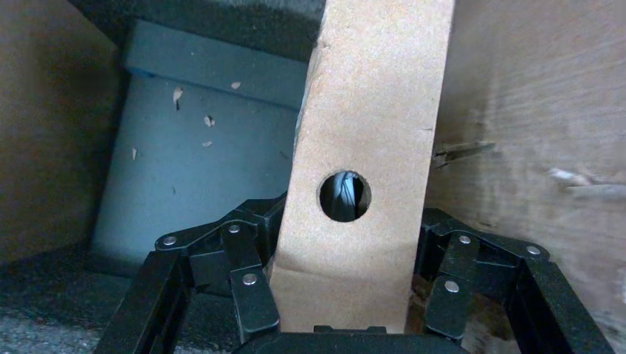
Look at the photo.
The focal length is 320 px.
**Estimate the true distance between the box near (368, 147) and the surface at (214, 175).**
around 19.9 cm

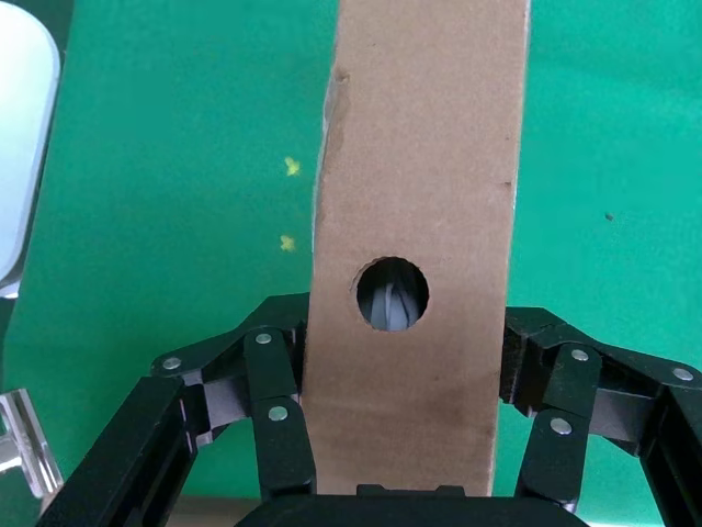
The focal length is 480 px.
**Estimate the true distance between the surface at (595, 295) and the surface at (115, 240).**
around 37.5 cm

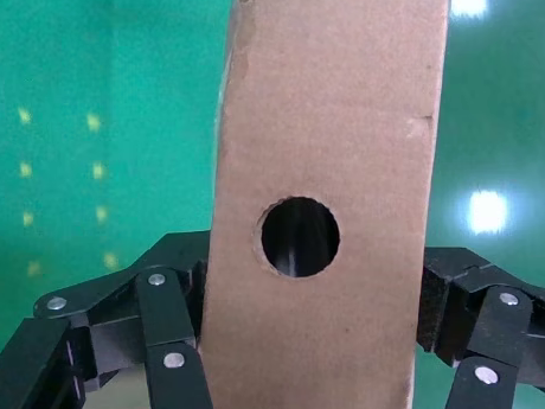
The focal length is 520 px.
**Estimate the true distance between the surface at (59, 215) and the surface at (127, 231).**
around 7.1 cm

